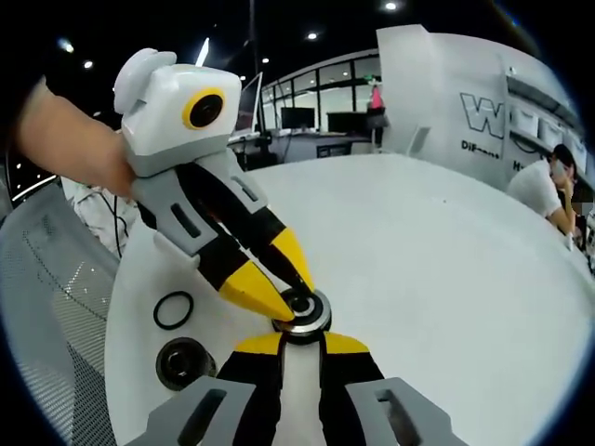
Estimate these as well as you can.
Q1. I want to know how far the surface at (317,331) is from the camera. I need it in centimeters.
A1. 11.7

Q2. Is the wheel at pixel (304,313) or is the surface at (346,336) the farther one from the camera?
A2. wheel at pixel (304,313)

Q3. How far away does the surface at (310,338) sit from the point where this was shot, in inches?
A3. 4.7

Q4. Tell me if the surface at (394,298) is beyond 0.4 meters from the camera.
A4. no

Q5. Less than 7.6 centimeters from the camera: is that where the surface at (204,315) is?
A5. no

